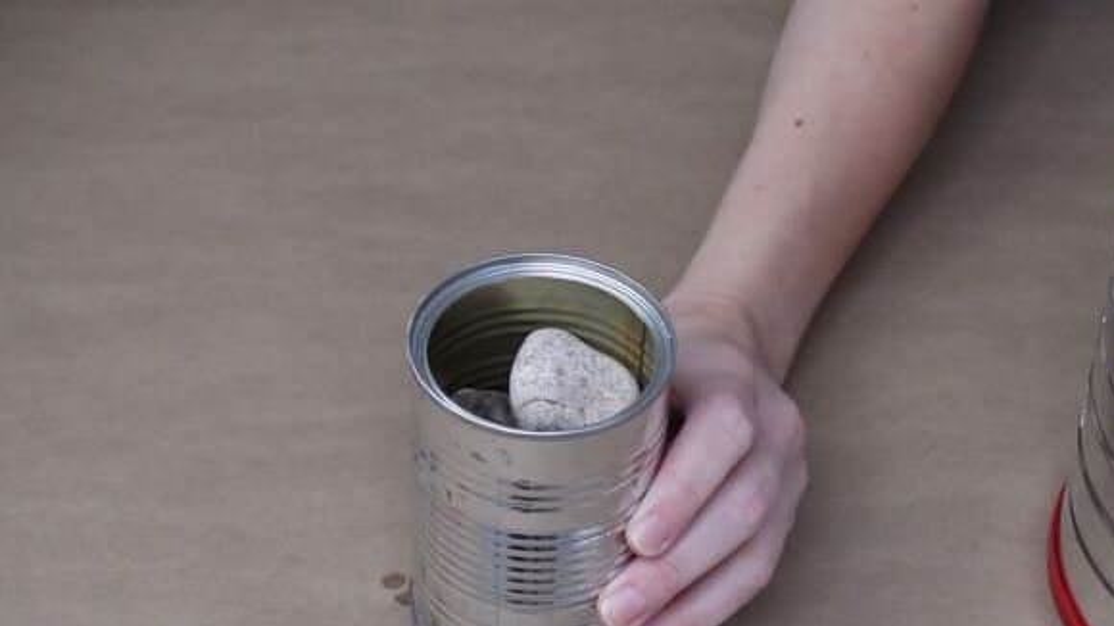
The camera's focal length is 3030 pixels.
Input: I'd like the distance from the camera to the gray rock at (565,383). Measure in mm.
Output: 827 millimeters.
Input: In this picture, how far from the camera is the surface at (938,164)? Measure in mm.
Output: 1104 millimeters.
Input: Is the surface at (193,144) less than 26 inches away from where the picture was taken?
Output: No.
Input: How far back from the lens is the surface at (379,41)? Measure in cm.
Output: 116.5 centimeters.
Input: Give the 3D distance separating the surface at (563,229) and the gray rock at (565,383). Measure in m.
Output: 0.244 meters.
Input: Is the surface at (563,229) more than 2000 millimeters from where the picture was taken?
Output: No.
